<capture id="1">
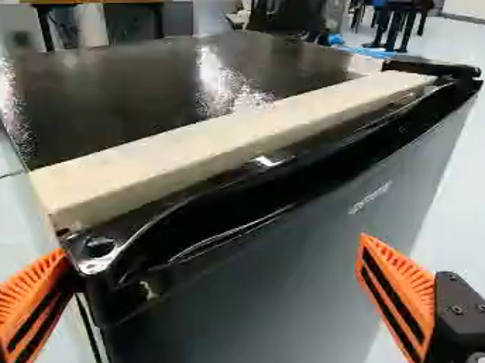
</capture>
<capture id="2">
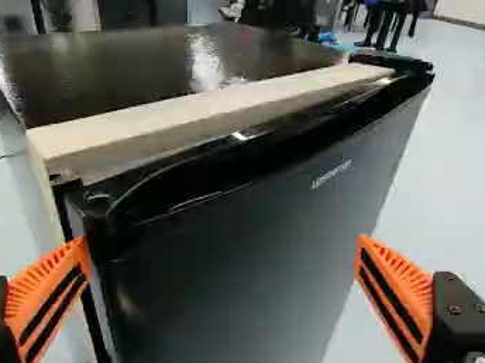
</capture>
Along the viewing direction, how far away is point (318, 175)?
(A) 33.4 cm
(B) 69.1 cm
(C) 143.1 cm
(A)
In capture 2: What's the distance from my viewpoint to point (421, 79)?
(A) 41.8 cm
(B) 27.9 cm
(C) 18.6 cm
(A)
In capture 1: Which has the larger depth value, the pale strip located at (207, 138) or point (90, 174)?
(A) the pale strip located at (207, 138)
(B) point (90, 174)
(A)
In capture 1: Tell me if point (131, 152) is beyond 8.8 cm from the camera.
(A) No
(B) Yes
(B)
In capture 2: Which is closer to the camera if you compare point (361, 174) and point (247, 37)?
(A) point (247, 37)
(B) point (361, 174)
(B)
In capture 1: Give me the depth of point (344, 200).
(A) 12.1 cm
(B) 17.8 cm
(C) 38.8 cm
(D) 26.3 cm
(D)
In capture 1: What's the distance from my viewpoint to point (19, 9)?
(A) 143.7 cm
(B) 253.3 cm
(B)
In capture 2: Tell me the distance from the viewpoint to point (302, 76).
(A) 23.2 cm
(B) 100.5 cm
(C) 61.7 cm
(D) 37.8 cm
(D)
